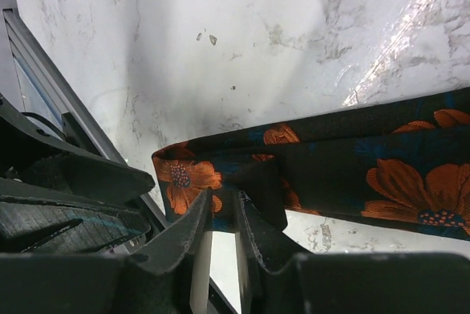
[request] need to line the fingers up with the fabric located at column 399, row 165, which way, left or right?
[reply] right
